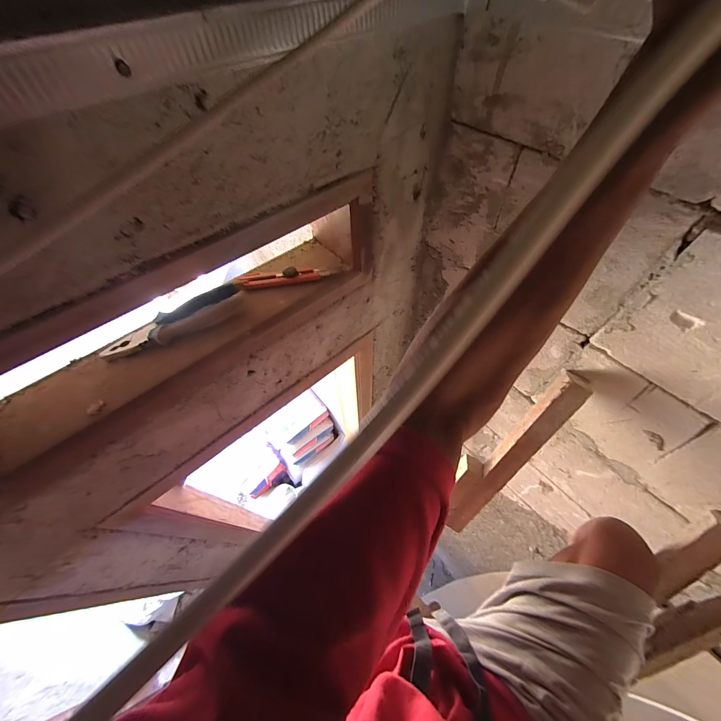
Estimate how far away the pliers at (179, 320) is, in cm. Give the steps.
Edges: (100, 357), (243, 293)
True size across the line of sight ≈ 22.0 cm
Apparent size = √((243 - 100)² + (357 - 293)²) = 157 px
Focal length ≈ 300 px
Distance from the camera = focal length · true size / apparent size = 300 · 22.0 / 157 = 42.0 cm
